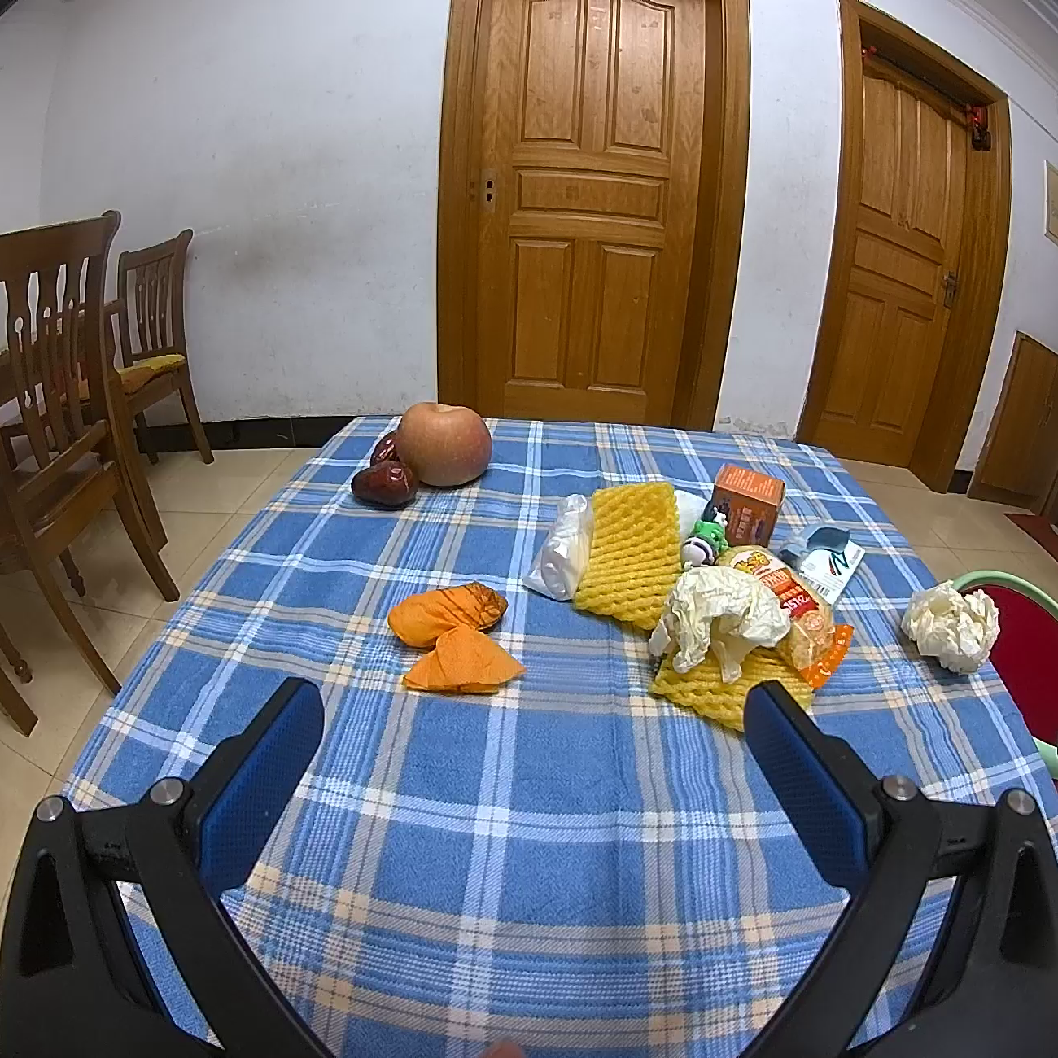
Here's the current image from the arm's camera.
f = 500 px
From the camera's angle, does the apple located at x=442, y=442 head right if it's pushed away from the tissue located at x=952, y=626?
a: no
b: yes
a: no
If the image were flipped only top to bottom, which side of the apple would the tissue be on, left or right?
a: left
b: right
b: right
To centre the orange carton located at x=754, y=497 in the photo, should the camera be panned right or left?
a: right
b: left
a: right
